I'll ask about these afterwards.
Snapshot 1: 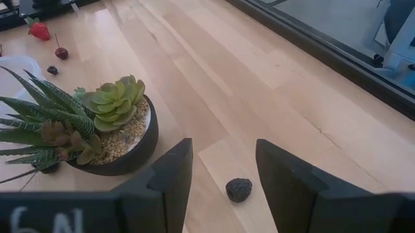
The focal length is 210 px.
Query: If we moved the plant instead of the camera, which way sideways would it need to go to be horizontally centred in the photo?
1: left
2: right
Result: 2
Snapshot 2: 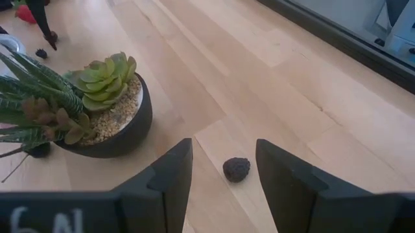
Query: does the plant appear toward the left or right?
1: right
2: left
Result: 2
